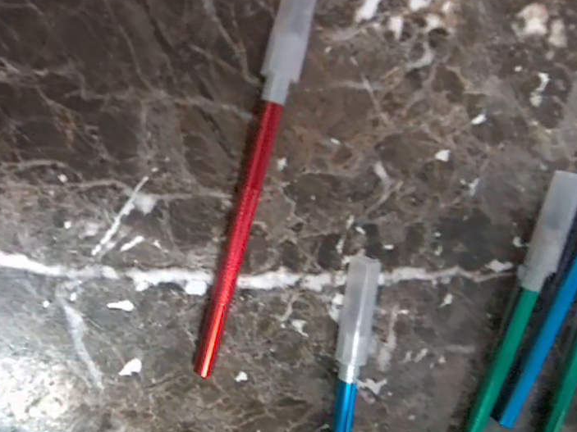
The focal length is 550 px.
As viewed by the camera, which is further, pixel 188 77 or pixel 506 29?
pixel 506 29

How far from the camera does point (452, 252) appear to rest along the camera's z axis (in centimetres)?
25.3

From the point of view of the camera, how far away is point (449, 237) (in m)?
0.251

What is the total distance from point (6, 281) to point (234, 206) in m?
0.082

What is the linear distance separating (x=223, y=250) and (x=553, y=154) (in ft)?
0.513

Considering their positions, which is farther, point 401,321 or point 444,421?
point 444,421

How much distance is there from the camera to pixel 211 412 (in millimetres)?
210

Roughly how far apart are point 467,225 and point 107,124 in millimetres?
158

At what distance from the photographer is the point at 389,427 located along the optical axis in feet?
0.842

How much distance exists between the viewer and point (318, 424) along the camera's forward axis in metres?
0.237

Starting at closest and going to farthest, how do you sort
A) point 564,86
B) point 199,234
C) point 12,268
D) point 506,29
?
point 12,268
point 199,234
point 506,29
point 564,86

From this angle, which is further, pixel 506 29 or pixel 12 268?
pixel 506 29

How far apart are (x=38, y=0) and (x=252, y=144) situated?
0.080 m

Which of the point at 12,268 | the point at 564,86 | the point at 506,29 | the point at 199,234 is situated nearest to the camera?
the point at 12,268

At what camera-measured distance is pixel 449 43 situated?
0.761 ft

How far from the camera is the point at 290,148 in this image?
0.680 feet

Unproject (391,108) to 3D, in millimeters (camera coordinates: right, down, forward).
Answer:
(36, -36, 225)

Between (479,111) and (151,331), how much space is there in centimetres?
15.5

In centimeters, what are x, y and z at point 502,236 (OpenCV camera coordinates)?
(9.1, 1.0, 26.6)

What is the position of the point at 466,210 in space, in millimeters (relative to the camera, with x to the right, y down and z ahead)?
(72, -1, 252)

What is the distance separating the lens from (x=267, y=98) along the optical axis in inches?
7.51

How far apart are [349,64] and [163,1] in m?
0.071

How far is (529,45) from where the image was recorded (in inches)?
9.87
